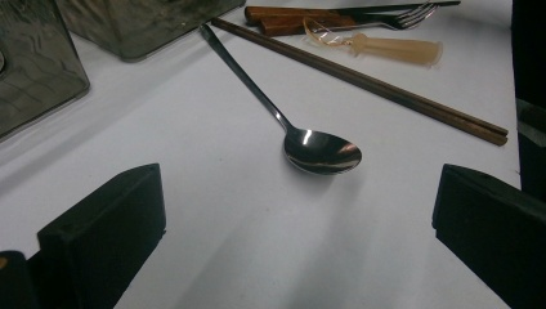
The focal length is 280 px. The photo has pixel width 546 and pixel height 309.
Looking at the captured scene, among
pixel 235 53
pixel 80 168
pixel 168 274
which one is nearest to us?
pixel 168 274

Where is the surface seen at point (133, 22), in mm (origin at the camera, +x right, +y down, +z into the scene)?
(-93, -88, 185)

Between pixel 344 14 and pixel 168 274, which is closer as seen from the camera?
pixel 168 274

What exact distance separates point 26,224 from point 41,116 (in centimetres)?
6.9

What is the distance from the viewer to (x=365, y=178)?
0.546 ft

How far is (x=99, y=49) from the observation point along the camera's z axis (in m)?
0.207

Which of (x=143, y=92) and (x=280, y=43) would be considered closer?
(x=143, y=92)

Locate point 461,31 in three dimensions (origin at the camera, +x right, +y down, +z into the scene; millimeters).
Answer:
(217, -141, 318)

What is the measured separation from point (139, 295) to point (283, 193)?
8.0 centimetres

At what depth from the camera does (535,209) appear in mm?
60

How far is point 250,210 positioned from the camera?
0.143 metres

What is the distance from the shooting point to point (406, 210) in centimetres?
15.7

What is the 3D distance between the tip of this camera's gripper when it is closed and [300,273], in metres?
0.049

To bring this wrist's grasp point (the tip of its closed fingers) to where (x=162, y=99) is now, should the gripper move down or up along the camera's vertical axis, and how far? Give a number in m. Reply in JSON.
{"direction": "up", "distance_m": 0.044}

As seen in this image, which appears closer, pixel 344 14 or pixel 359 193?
pixel 359 193

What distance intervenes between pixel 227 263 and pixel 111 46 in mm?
174

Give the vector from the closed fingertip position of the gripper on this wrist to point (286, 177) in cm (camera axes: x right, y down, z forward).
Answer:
(-0.2, 0.5, 4.6)

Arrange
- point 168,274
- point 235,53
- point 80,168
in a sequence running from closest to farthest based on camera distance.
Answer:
point 168,274, point 80,168, point 235,53

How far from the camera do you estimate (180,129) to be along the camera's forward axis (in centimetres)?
16.9

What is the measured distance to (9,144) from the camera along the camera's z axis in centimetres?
14.6

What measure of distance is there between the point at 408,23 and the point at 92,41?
304mm

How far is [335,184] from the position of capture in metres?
0.161

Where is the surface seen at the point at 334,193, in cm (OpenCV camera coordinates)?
(3.4, 2.2, 15.7)

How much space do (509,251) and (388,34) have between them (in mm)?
278

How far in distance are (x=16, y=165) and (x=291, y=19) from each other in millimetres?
227

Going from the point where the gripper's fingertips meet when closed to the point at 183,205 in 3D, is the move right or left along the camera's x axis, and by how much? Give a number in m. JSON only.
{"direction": "left", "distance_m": 0.054}

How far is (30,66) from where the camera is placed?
14.2 centimetres
